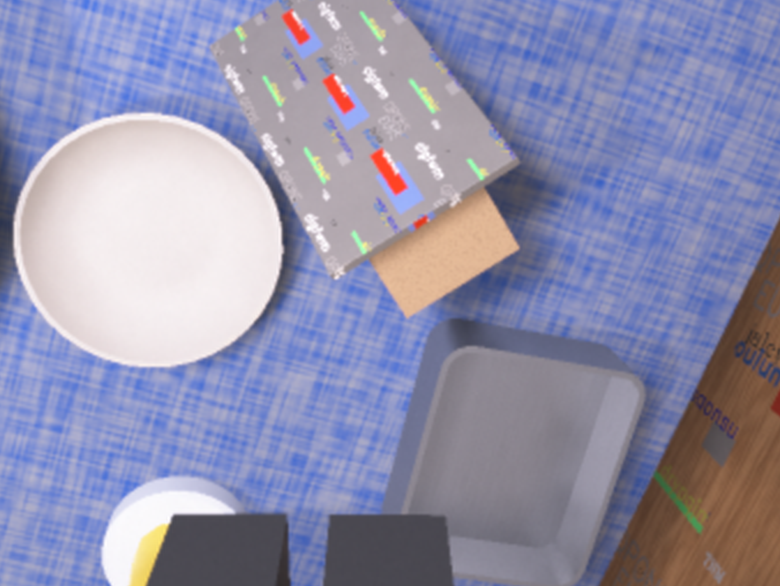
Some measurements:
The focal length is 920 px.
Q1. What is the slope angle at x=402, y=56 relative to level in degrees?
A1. 55 deg

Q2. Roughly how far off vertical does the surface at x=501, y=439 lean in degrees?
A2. 90 deg

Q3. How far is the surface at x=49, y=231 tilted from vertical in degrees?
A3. 50 deg

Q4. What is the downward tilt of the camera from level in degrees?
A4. 69 deg

